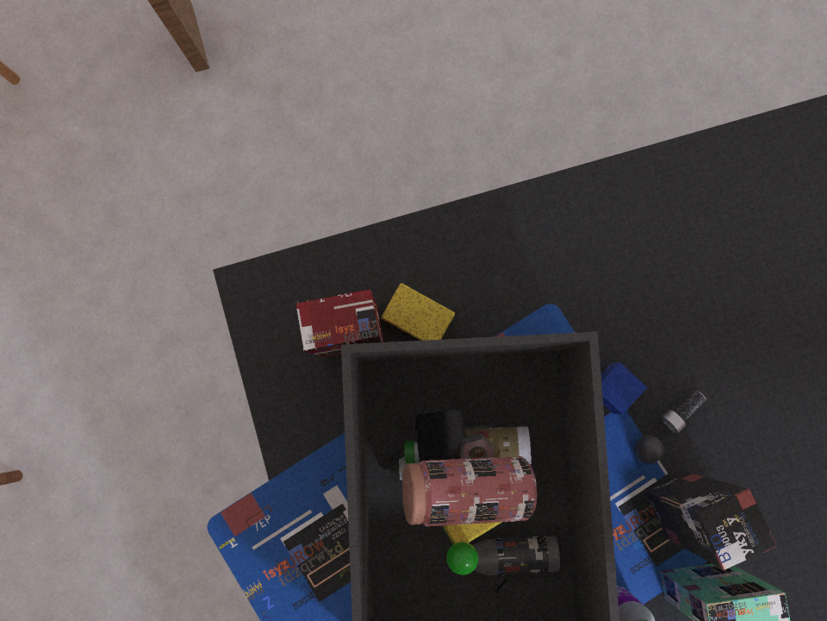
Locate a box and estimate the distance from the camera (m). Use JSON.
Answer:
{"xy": [723, 594], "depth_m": 0.958}

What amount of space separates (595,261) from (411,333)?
0.291 meters

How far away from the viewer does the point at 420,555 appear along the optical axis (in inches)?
43.56

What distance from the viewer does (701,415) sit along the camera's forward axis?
1.131m

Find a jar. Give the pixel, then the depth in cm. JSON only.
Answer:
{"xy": [469, 491], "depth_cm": 90.7}

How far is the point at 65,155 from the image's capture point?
6.704 feet

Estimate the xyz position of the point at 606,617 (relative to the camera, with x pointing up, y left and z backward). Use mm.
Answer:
(-353, -222, -908)

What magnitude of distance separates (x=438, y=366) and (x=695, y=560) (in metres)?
0.451

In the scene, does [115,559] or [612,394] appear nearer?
[612,394]

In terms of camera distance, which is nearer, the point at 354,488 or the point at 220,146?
the point at 354,488

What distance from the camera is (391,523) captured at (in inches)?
43.74

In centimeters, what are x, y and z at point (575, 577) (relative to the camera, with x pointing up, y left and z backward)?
(-36.3, -22.1, -107.5)

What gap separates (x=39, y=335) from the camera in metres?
1.993

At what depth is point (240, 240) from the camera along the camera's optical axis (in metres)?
2.020

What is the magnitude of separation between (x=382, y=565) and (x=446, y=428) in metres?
0.236

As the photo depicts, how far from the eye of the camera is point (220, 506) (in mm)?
1948

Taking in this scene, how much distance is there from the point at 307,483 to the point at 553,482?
13.69 inches

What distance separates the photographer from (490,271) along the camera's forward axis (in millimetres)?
1154

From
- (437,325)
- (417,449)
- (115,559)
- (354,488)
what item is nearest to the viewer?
(354,488)
